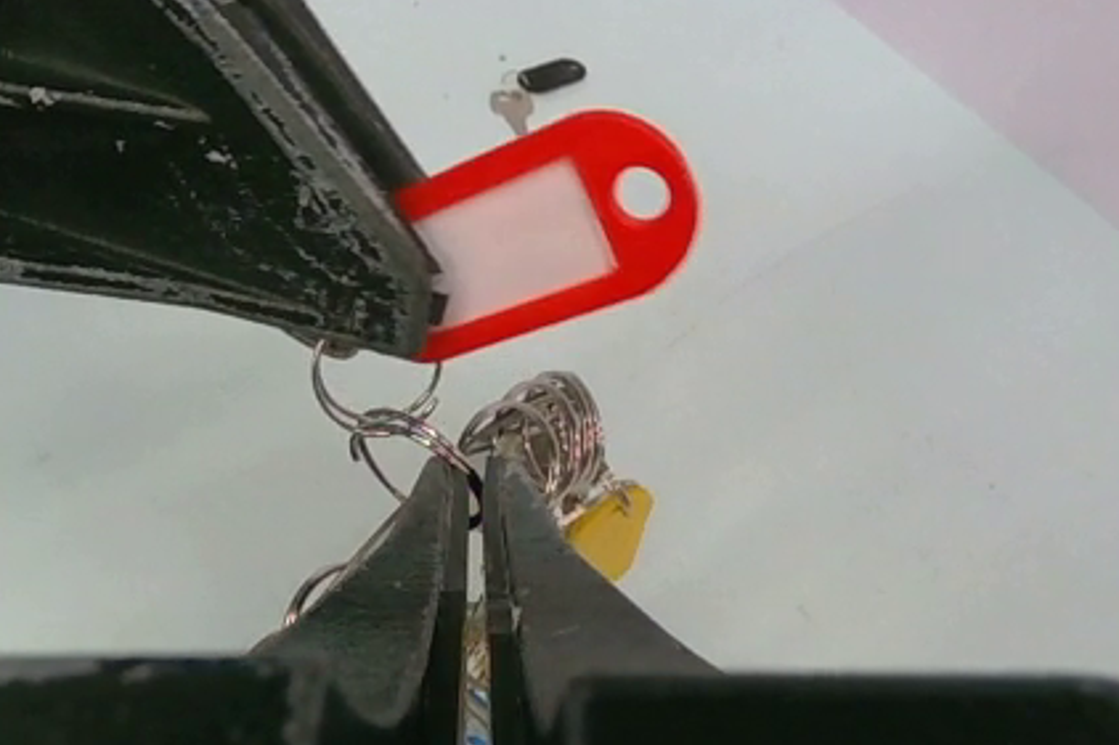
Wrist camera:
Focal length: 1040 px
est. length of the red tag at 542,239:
3 cm
